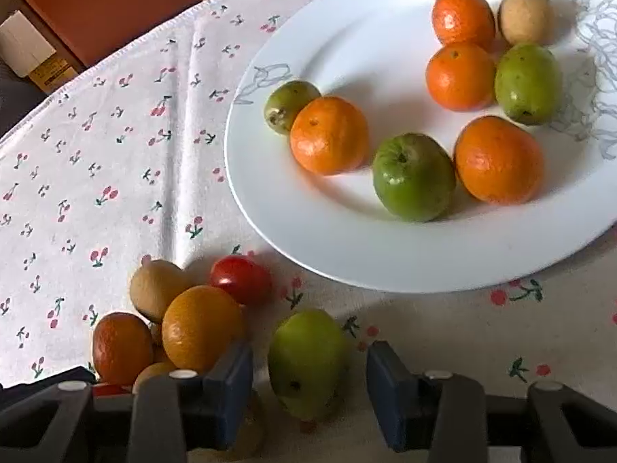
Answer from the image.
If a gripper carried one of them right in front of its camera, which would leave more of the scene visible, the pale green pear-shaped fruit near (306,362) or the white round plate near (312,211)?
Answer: the pale green pear-shaped fruit
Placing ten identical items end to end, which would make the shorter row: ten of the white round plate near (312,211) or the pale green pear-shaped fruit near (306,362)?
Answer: the pale green pear-shaped fruit
